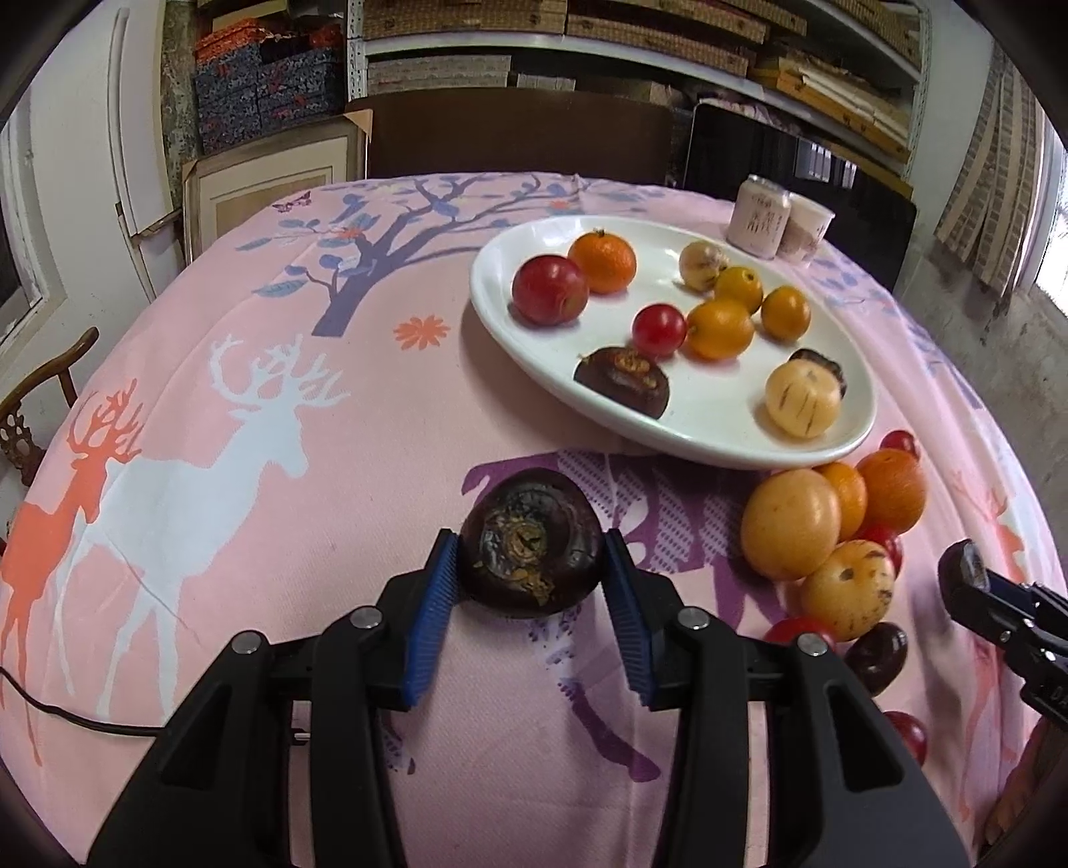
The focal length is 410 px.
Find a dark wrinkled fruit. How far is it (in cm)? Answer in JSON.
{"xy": [532, 541], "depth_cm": 11.0}
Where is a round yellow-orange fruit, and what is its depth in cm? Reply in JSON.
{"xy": [791, 519], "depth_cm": 12.2}
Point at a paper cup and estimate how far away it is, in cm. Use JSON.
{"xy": [806, 227], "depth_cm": 35.4}
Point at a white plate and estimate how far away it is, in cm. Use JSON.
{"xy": [713, 420], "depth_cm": 18.5}
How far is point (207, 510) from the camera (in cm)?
13.6
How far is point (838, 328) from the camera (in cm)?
22.4
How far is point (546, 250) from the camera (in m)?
0.27
